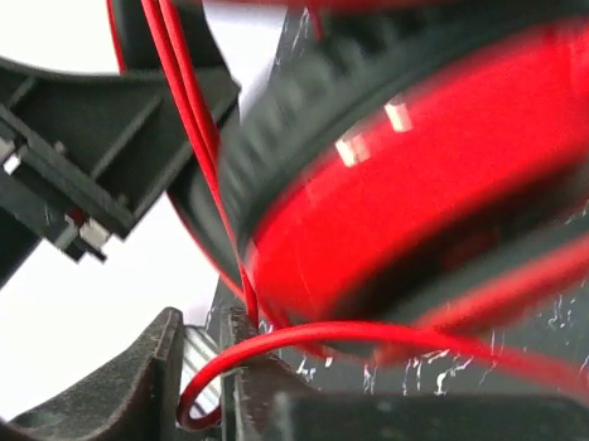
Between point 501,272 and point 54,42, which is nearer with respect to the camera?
point 501,272

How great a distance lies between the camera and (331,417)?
0.033 metres

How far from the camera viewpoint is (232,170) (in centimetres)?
9.5

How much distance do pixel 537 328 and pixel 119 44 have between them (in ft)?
1.030

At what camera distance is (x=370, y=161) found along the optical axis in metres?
0.081

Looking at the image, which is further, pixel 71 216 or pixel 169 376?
pixel 71 216

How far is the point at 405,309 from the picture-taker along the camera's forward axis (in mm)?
95

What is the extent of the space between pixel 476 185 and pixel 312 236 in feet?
0.081

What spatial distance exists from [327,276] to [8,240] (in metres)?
0.146

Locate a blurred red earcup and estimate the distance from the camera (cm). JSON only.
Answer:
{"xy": [438, 174], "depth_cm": 8.2}

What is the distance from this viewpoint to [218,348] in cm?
72.7

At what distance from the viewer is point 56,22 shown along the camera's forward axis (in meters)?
0.650

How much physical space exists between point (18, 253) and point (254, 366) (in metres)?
0.136

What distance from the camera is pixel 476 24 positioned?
0.082 meters

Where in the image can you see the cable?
(285, 339)

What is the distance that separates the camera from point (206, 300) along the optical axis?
0.786 m

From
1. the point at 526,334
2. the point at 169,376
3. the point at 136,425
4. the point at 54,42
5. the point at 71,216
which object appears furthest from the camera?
the point at 54,42

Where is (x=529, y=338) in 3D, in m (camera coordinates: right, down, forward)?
(0.155, 0.079, 0.380)

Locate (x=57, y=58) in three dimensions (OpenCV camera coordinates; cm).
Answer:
(-29.5, -20.1, 65.8)
